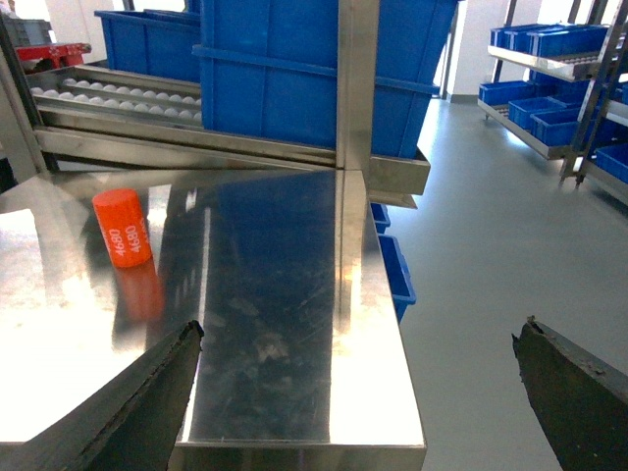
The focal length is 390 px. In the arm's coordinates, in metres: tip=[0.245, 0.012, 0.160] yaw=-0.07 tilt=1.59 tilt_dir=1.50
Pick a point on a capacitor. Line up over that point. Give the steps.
Capacitor: pixel (122, 227)
Where the gripper would land: below the picture
Gap right in the picture ≈ -0.236 m
Gap up in the picture ≈ 0.307 m
Picture right, in the arm's axes = (cos(yaw), sin(yaw)) = (cos(-0.07), sin(-0.07)) = (0.998, -0.070)
Picture up, in the arm's axes = (-sin(yaw), cos(yaw)) = (0.070, 0.998)
Move = gap right × picture right + gap up × picture up = -0.236 × (0.998, -0.070) + 0.307 × (0.070, 0.998) = (-0.214, 0.323) m
Target = tip + move = (0.245, 0.012) + (-0.214, 0.323) = (0.031, 0.335) m
Length of the move = √((-0.214)² + 0.323²) = 0.387 m
Already lined up (within 0.02 m)? 0.387 ≥ 0.02, so no
